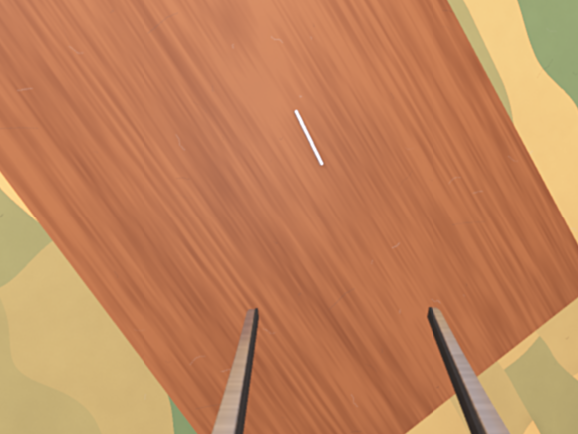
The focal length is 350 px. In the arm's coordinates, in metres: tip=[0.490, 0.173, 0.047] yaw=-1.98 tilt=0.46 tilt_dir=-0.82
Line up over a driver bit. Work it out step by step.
Driver bit: at (308, 137)
Where the gripper would land: (281, 222)
Offset right in the picture ≈ 0.021 m
Offset up in the picture ≈ 0.060 m
Picture right, in the arm's axes = (cos(yaw), sin(yaw)) = (cos(-1.98), sin(-1.98)) = (-0.398, -0.917)
Picture up, in the arm's axes = (-sin(yaw), cos(yaw)) = (0.917, -0.398)
Move = offset right × picture right + offset up × picture up = 0.021 × (-0.398, -0.917) + 0.060 × (0.917, -0.398) = (0.047, -0.043) m
Target = tip + move = (0.490, 0.173) + (0.047, -0.043) = (0.537, 0.130) m
Length of the move = √(0.047² + (-0.043)²) = 0.064 m
Lined up before the move (within 0.02 m)? 0.064 ≥ 0.02, so no
